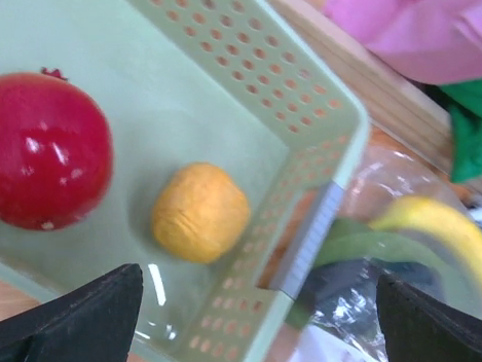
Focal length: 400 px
Operator: If a portrait-mode effect kept the foreground crisp and blurred the background, which of the banana or the red fruit at (32, 151) would end up sharper?
A. the red fruit
B. the banana
Robot: A
Operator: If the camera image were flipped horizontally, on which side of the banana would the red fruit at (32, 151) appear, right or left?
A. right
B. left
Robot: A
Operator: In image coordinates where x increases rightward, what sign, positive or negative, does the horizontal displacement from the red fruit at (32, 151) to the banana have?
A. negative
B. positive
Robot: B
Operator: If the image is covered over from the bottom upward, is the banana hidden before the red fruit at (32, 151)?
A. yes
B. no
Robot: A
Operator: Sweeping upward from the bottom border of the picture, would the banana be reached after the red fruit at (32, 151)?
A. yes
B. no
Robot: B
Operator: Someone ordered these by distance from the lens, farthest first: the red fruit at (32, 151), then the banana. Is that wrong or correct?
A. correct
B. wrong
Robot: B
